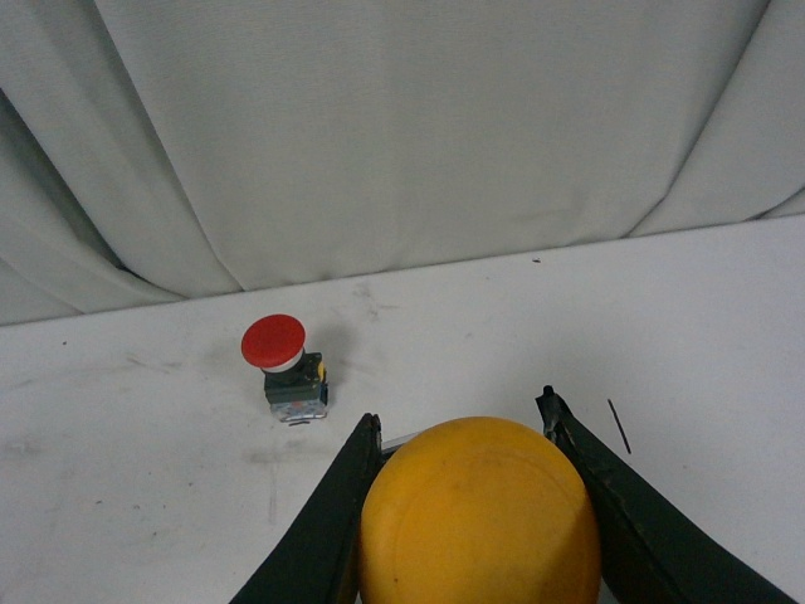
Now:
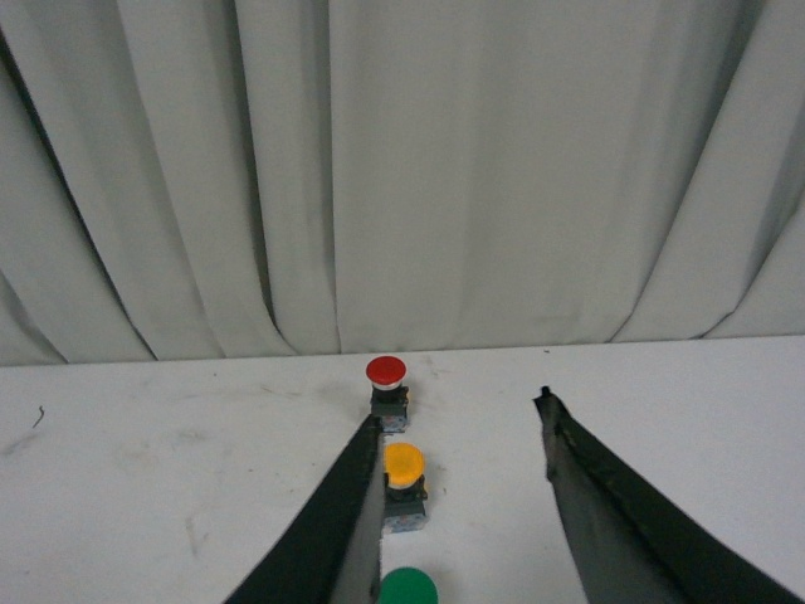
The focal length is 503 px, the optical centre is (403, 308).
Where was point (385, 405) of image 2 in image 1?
[287, 389]
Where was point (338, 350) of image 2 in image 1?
[237, 287]
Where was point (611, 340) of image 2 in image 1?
[632, 233]
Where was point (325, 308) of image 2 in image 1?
[189, 238]
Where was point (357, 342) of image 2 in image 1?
[259, 276]
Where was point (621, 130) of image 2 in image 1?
out of view
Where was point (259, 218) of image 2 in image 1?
[5, 101]
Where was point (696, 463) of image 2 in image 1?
[768, 435]
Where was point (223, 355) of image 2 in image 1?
[78, 311]
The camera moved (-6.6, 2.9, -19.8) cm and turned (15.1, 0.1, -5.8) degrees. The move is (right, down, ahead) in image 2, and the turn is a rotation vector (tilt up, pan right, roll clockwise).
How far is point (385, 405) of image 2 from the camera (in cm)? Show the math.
In image 1: (287, 389)
Lens distortion: small
With the camera's turn undone = (287, 389) rotated by (-15.1, -0.1, 5.8) degrees = (262, 521)
Shift in x = 262 - 385 = -123 px
Pixels from centre = 262 - 403 = -141 px
Depth = (focal length * move right - pixels from centre * move ahead) / shift = (503 * (-6.6) - (-141) * (-19.8)) / (-123) = (-3319.8 - 2791.8) / (-123) = -6111.6 / (-123) = 49.7 cm
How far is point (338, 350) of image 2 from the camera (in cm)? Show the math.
In image 1: (237, 287)
Lens distortion: small
With the camera's turn undone = (237, 287) rotated by (-15.1, -0.1, 5.8) degrees = (229, 404)
Shift in x = 229 - 338 = -109 px
Pixels from centre = 229 - 403 = -174 px
Depth = (focal length * move right - pixels from centre * move ahead) / shift = (503 * (-6.6) - (-174) * (-19.8)) / (-109) = (-3319.8 - 3445.2) / (-109) = -6765 / (-109) = 62.1 cm
